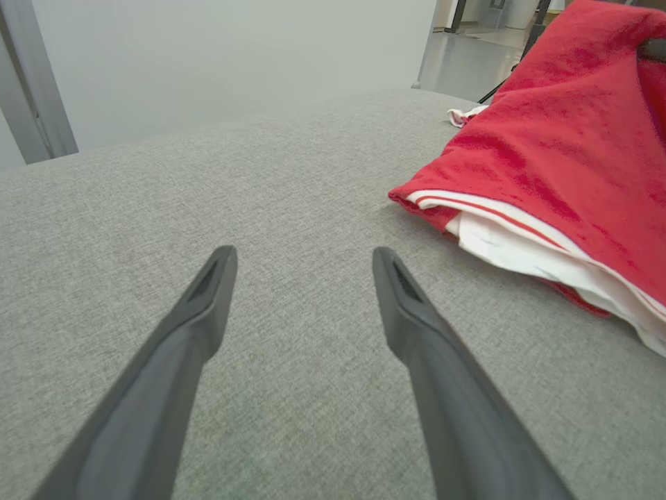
### please estimate depth for the surface at 381,165
[m]
0.279

### Need the farther of the surface at 328,412 and the surface at 390,108 from the camera.
surface at 390,108

### What depth does the camera see the surface at 427,328 at (m)?
0.082

